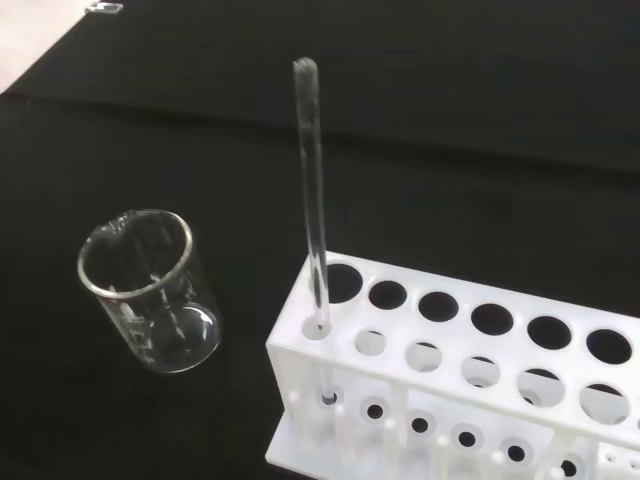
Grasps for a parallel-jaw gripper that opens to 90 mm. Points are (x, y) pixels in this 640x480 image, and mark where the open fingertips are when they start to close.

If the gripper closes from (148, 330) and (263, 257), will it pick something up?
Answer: No

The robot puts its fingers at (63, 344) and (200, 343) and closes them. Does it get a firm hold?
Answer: No

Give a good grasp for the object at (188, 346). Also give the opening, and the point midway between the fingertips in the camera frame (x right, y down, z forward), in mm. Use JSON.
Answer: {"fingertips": [[80, 312], [215, 248]], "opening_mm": 90, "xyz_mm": [-110, 25, 388]}

